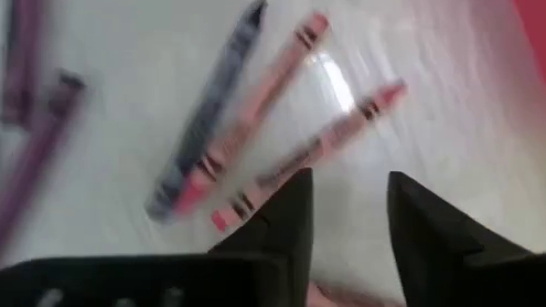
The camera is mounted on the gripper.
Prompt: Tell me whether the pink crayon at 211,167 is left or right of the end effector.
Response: Left, judging by the image.

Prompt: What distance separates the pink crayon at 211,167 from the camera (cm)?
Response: It's 13.4 cm away.

